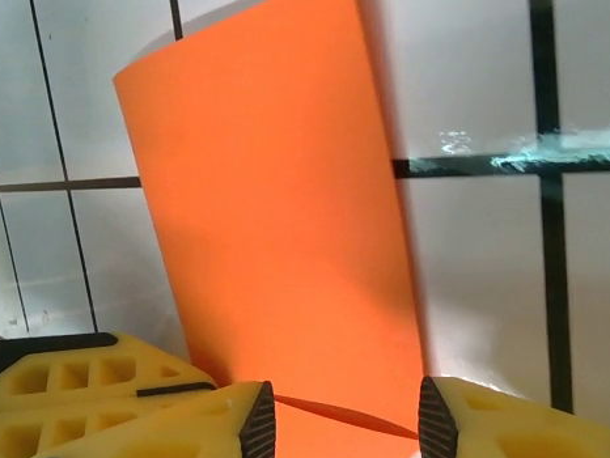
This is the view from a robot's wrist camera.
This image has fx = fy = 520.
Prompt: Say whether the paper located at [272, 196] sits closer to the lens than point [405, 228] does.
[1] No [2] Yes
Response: [1]

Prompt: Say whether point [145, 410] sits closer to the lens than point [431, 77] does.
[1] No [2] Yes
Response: [1]

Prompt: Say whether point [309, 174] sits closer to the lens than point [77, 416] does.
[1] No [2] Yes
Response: [2]

